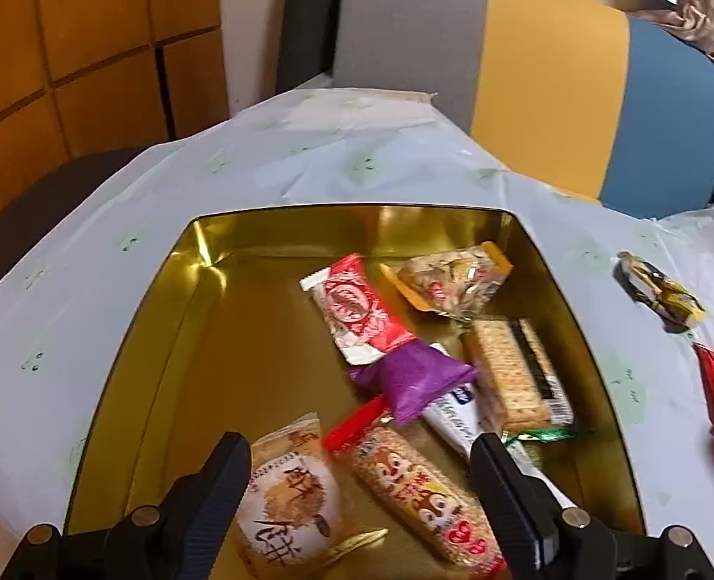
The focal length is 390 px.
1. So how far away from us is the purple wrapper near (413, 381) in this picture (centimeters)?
20.2 centimeters.
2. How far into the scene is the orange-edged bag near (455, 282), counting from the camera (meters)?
0.277 meters.
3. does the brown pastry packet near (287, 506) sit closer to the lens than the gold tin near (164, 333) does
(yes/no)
Yes.
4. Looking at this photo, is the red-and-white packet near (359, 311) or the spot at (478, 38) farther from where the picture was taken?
The spot at (478, 38).
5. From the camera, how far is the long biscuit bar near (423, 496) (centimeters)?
16.5 centimeters.
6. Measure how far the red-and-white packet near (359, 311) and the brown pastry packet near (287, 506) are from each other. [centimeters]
13.8 centimeters.
